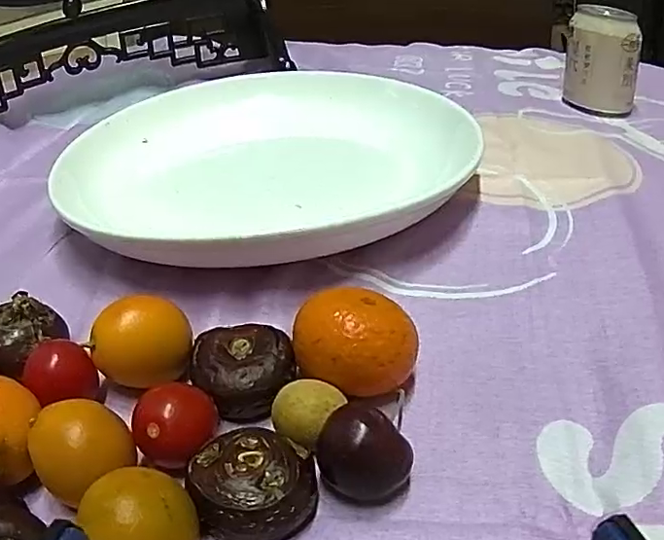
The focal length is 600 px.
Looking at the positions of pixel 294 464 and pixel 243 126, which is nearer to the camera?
pixel 294 464

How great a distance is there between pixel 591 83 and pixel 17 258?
1.487 ft

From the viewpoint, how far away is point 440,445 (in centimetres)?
20.0

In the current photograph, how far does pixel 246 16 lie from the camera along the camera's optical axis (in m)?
0.554

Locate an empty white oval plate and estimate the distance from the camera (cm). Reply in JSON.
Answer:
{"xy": [264, 168], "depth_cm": 37.8}

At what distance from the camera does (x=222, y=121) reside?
438mm

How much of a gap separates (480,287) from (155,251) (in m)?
0.149

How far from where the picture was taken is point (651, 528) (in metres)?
0.160

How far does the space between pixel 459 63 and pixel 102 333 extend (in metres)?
0.485

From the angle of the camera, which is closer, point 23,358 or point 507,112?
point 23,358

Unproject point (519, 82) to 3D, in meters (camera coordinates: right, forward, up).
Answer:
(0.178, 0.539, 0.185)

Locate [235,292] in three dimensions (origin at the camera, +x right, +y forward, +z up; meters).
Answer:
(-0.045, 0.278, -0.010)

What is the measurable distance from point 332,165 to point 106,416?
0.776 ft

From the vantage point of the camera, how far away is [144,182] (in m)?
0.376

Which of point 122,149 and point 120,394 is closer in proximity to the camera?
point 120,394

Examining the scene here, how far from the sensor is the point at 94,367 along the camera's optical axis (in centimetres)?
21.6

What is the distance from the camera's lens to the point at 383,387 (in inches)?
8.15

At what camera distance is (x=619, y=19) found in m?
0.432
